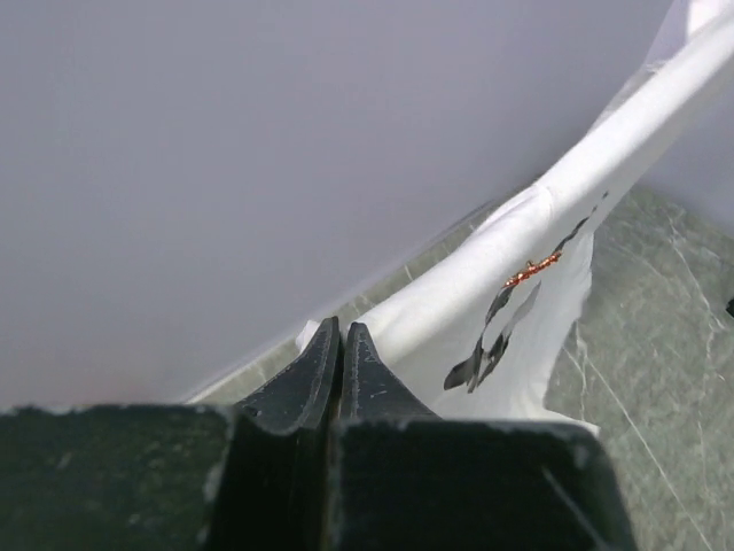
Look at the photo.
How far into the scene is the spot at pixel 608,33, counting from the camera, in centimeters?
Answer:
Approximately 65.0 cm.
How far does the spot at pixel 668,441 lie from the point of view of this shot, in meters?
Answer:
Approximately 0.564 m.
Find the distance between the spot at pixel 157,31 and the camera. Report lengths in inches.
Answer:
Approximately 11.9 in.
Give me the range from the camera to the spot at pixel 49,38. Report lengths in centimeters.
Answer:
Approximately 27.1 cm.
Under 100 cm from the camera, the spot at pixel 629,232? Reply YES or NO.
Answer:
YES.
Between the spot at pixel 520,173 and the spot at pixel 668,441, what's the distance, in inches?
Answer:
Approximately 18.5 in.
